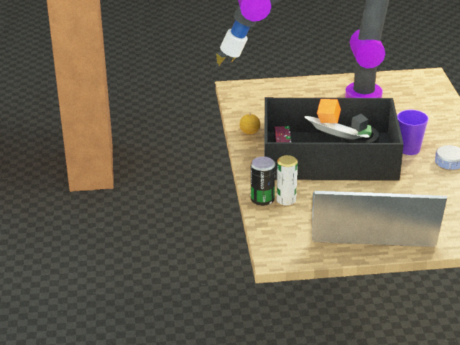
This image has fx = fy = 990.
Prompt: The plate at pixel column 336, row 126 nearer to the lens than the point at column 417, row 274?
Response: Yep

Prompt: How far does the camera sit from the point at column 452, row 33?
Response: 5.30 m

Prompt: I'd like to know the distance between the block at pixel column 328, row 111 and the can at pixel column 287, row 180.
Response: 0.32 m

Prompt: Compared with the can at pixel column 287, row 180, is the point at column 158, row 327 farther from the camera?
Response: Yep

Prompt: Between the point at column 221, row 14 and the point at column 267, row 185, what's closest to the camera?
Response: The point at column 267, row 185

Prompt: How far from the camera would you say the block at pixel column 328, row 111 is?
Response: 2.85 m

Prompt: Work out how far the point at column 407, row 177 is from the camera's viewpoint.
Response: 2.79 m

Prompt: Compute the norm of the vector from the plate at pixel column 336, row 126 to the point at column 417, row 274.
Response: 0.96 m

